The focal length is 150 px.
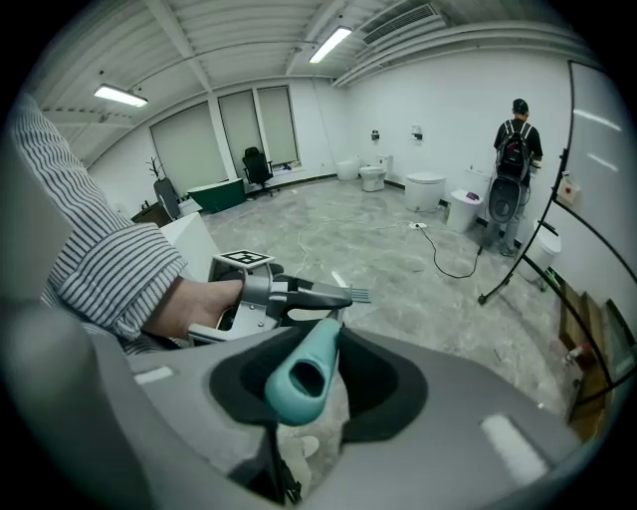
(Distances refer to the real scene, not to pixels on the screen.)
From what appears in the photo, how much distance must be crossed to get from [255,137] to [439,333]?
15.112 ft

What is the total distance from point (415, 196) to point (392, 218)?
50.7 cm

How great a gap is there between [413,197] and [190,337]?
2422 mm

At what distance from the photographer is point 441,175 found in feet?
5.80

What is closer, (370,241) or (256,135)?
(370,241)

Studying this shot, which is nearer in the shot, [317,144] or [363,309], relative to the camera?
[363,309]

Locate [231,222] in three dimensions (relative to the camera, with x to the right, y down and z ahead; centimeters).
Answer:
(-149.7, -53.8, 231.2)

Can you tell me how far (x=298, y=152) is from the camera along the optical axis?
11.390ft

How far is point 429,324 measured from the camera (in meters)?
0.76

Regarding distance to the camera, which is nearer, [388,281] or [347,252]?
[388,281]

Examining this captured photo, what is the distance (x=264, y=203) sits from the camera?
2833 mm

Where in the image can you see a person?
(532, 140)

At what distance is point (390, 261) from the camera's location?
48.44 inches

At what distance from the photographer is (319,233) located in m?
1.69

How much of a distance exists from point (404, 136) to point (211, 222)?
13.327 ft

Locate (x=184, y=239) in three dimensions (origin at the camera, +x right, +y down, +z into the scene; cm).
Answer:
(-101.0, -11.1, 90.0)

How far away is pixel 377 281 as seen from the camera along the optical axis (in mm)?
1082

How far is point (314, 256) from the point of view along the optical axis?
1.39 m
